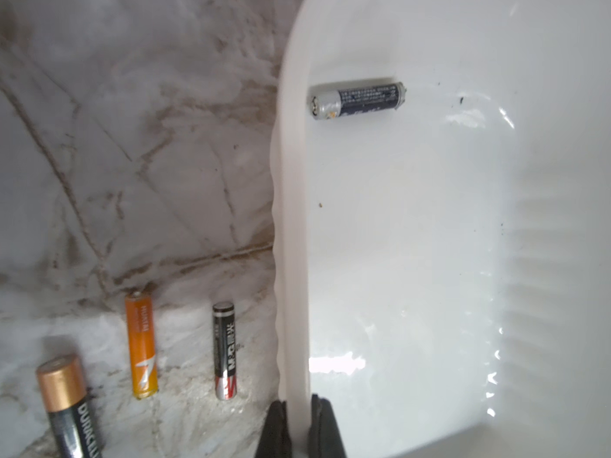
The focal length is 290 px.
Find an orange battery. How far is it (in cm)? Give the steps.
Position in the image: (138, 301)
Edges: (137, 290), (146, 396)
Size in the image = sqrt((146 - 137)^2 + (396 - 290)^2) = 106 px
Physical size ≈ 4.4 cm
Depth = focal length * physical size / size in the image = 290 * 4.4 / 106 = 12.0 cm
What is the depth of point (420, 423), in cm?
17.3
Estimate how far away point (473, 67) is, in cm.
13.3
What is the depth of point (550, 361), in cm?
15.7
